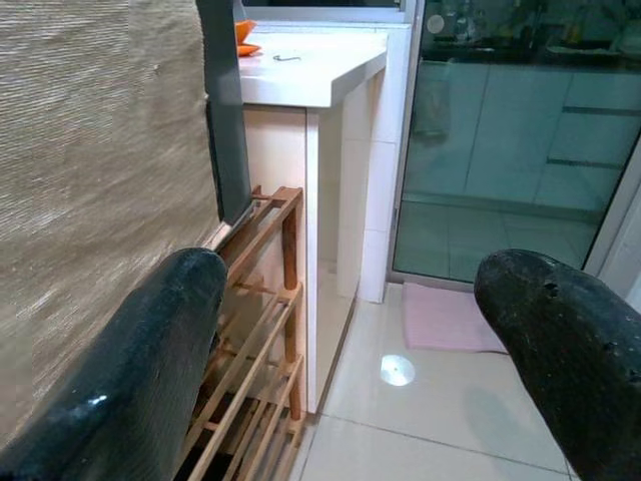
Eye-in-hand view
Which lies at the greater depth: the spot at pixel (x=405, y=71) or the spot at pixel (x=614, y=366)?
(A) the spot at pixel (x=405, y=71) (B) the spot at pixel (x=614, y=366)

A

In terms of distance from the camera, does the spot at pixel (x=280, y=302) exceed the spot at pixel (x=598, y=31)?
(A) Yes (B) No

B

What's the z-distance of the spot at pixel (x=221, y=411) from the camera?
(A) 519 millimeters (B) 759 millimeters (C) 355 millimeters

A

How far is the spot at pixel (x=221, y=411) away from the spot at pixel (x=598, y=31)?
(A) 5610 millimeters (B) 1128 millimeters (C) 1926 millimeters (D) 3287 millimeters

B

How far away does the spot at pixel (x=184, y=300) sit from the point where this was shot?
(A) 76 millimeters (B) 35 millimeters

A

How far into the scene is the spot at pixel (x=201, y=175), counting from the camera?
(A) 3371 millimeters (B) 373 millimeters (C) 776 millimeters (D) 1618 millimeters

B

